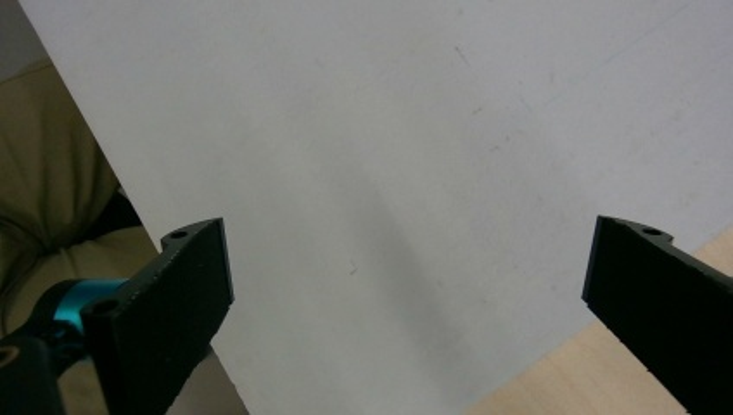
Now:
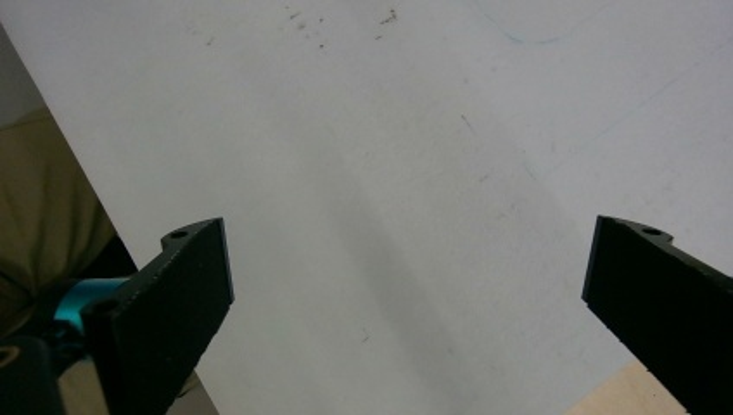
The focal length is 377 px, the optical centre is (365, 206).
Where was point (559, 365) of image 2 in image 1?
[551, 299]
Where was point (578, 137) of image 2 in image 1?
[580, 66]
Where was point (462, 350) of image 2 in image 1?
[450, 282]
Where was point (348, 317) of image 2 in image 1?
[334, 248]
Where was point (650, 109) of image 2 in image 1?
[661, 36]
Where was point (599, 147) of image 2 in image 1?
[602, 77]
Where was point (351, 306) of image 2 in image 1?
[338, 237]
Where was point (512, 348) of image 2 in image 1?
[503, 281]
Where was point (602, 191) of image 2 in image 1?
[604, 122]
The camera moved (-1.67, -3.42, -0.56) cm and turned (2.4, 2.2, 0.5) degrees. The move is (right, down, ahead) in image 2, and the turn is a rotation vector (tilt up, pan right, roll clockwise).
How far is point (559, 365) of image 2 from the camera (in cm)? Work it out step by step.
Match in image 1: (551, 299)
Lens distortion: small
Corrected for the turn = (551, 299) rotated by (-2.4, -2.2, -0.5) degrees = (536, 313)
Disparity in y = 313 − 365 = -52 px
Pixels from centre = 313 − 206 = 107 px
Depth = (focal length × move down − pixels from centre × move ahead) / disparity = (377 × (-3.42) − 107 × (-0.56)) / (-52) = (-1289.34 − (-59.92)) / (-52) = -1229.42 / (-52) = 23.6 cm
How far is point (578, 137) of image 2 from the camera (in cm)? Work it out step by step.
Match in image 1: (580, 66)
Lens distortion: small
Corrected for the turn = (580, 66) rotated by (-2.4, -2.2, -0.5) degrees = (557, 85)
Disparity in y = 85 − 137 = -52 px
Pixels from centre = 85 − 206 = -121 px
Depth = (focal length × move down − pixels from centre × move ahead) / disparity = (377 × (-3.42) − (-121) × (-0.56)) / (-52) = (-1289.34 − 67.76) / (-52) = -1357.1 / (-52) = 26.1 cm
